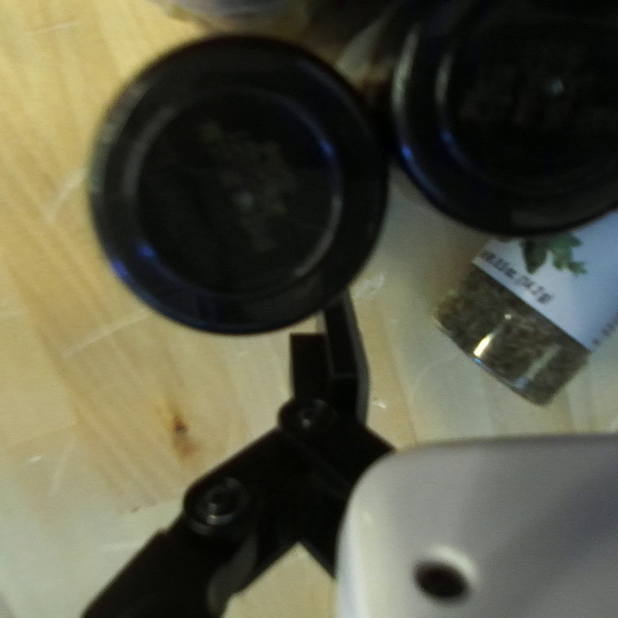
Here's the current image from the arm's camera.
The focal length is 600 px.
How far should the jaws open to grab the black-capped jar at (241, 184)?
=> 4.3 centimetres.
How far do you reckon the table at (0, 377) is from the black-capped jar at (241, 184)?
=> 16.1 centimetres.
